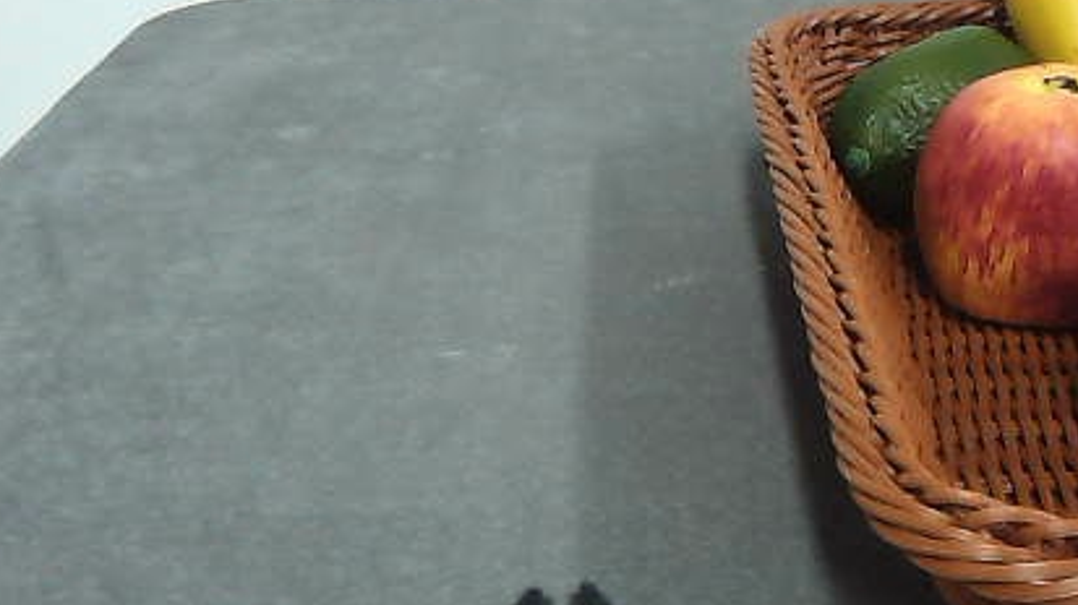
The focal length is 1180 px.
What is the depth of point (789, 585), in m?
0.280
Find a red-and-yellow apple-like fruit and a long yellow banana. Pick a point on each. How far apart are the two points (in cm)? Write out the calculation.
Red-and-yellow apple-like fruit: at (1050, 168), depth: about 30.6 cm
Long yellow banana: at (1074, 9), depth: about 37.7 cm
Offset across the image: about 7.0 cm
Depth offset = 37.7 - 30.6 = 7.1 cm
Straight-line distance = sqrt(offset across the image^2 + depth offset^2) = sqrt(7.0^2 + 7.1^2) = 10.0 cm
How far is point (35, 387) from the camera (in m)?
0.372
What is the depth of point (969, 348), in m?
0.336
